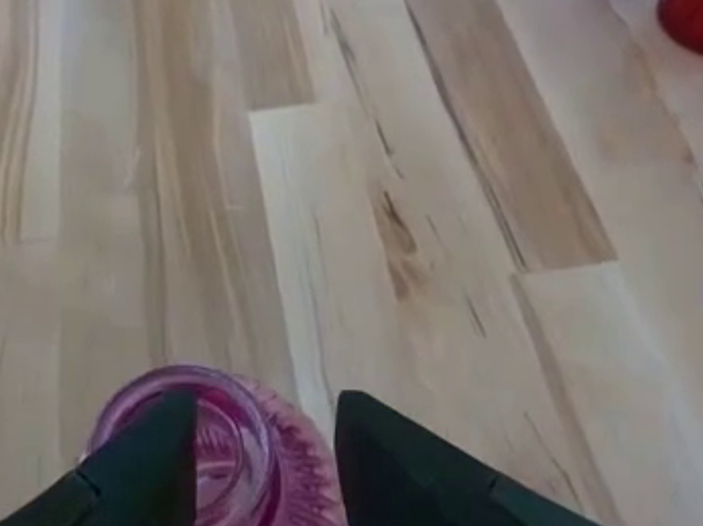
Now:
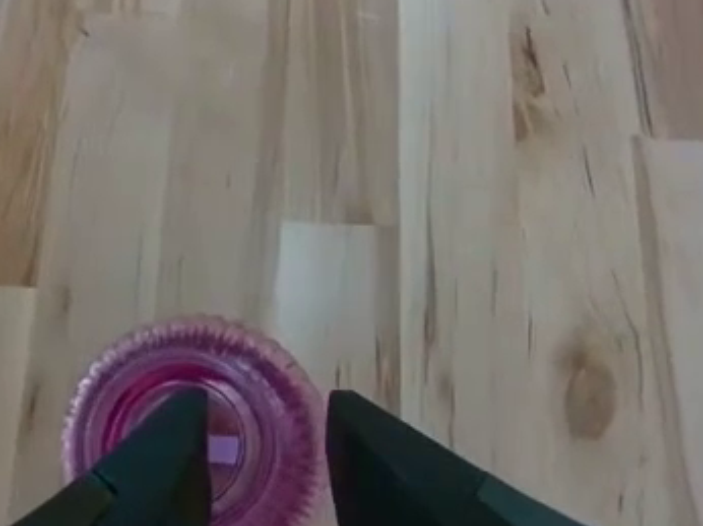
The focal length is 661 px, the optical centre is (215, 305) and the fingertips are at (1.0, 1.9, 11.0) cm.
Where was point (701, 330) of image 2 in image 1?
[629, 454]
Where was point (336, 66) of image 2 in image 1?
[212, 258]
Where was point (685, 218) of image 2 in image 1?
[581, 341]
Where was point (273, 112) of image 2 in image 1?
[157, 312]
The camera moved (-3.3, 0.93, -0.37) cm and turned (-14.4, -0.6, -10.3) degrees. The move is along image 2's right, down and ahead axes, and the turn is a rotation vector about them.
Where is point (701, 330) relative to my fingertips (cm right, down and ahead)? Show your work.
Match in image 1: (629, 454)
Lens distortion: small
Without the rotation = (629, 454) rotated by (14.4, 0.6, 10.3) degrees = (605, 356)
Disparity in x = 605 - 701 = -96 px
Pixels from centre = 605 - 215 = 390 px
Depth = (focal length * move right - pixels from centre * move ahead) / disparity = (661 * (-3.3) - 390 * (-0.37)) / (-96) = (-2181.3 - (-144.3)) / (-96) = -2037 / (-96) = 21.2 cm
Right of the camera ~ 15.8 cm
Down from the camera ~ 0.8 cm
From the fingertips = (right, down, depth) - fingertips = (15.8, 0.8, 21.2) - (1.0, 1.9, 11.0) = (14.8, -1.1, 10.2) cm
Between the fingers? no
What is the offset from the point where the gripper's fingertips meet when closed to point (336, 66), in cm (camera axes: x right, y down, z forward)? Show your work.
Match in image 1: (212, 258)
Lens distortion: small
Without the rotation = (212, 258) rotated by (14.4, 0.6, 10.3) degrees = (243, 86)
Disparity in x = 243 - 336 = -93 px
Pixels from centre = 243 - 215 = 28 px
Depth = (focal length * move right - pixels from centre * move ahead) / disparity = (661 * (-3.3) - 28 * (-0.37)) / (-93) = (-2181.3 - (-10.36)) / (-93) = -2170.94 / (-93) = 23.3 cm
Right of the camera = (x - centre x) * depth / focal length = (336 - 215) * 23.3 / 661 = 4.3 cm
Down from the camera = (y - centre y) * depth / focal length = (66 - 305) * 23.3 / 661 = -8.4 cm
From the fingertips = (right, down, depth) - fingertips = (4.3, -8.4, 23.3) - (1.0, 1.9, 11.0) = (3.3, -10.3, 12.3) cm
Between the fingers? no
